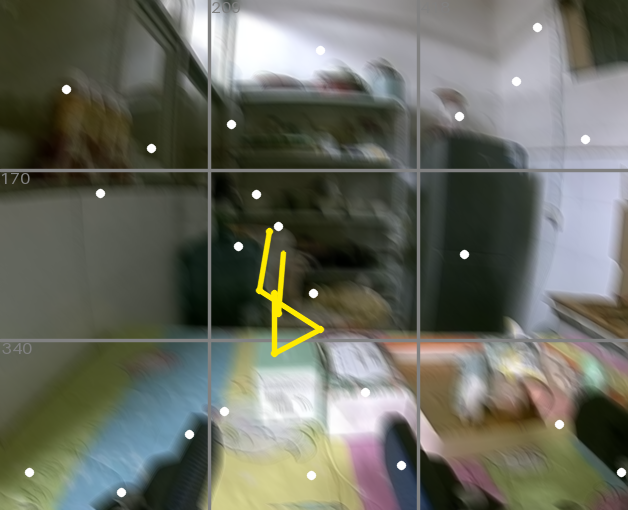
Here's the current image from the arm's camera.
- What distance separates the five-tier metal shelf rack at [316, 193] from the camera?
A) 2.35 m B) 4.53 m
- A
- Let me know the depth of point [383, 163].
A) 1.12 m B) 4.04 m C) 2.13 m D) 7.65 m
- C
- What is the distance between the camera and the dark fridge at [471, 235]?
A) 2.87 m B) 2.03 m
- B
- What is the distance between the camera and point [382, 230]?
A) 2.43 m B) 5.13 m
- A
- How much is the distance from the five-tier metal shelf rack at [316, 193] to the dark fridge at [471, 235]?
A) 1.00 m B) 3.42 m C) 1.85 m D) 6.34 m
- A
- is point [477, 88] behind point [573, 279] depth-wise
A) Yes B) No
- A
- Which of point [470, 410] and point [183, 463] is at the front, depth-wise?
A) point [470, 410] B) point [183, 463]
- B
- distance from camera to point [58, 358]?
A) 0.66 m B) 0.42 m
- B
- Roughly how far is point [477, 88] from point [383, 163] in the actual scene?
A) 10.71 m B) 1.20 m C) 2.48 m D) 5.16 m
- B
